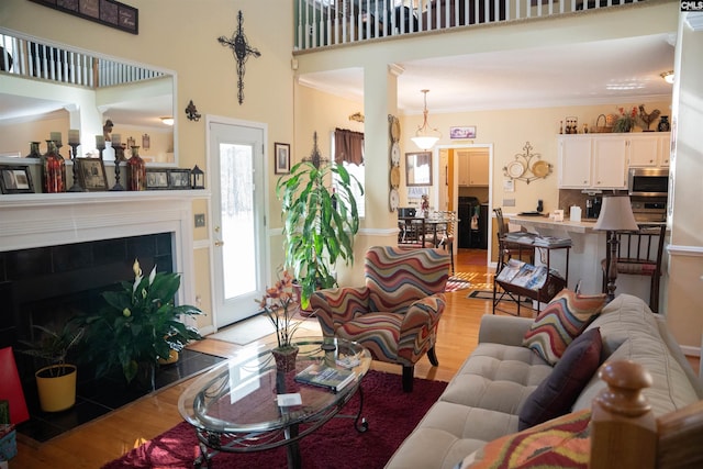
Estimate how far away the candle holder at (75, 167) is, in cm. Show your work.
Edge pixels: (76, 143), (76, 192)
Real span ≈ 34.4 cm
Span in the image = 192 - 143 = 49 px
Focal length ≈ 500 px
Distance from the camera = focal length · real span / span in the image = 500 · 34.4 / 49 = 351.0 cm
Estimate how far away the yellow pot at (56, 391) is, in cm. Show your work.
Edge pixels: (56, 364), (56, 412)
Real span ≈ 31.0 cm
Span in the image = 412 - 364 = 48 px
Distance from the camera = focal length · real span / span in the image = 500 · 31.0 / 48 = 322.9 cm
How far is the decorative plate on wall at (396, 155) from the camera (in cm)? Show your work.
Edge pixels: (395, 142), (395, 166)
Real span ≈ 26.6 cm
Span in the image = 166 - 142 = 24 px
Distance from the camera = focal length · real span / span in the image = 500 · 26.6 / 24 = 554.2 cm
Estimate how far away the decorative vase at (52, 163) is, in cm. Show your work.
Edge pixels: (52, 140), (54, 192)
Real span ≈ 35.0 cm
Span in the image = √((54 - 52)² + (192 - 140)²) = 52 px
Distance from the camera = focal length · real span / span in the image = 500 · 35.0 / 52 = 336.5 cm
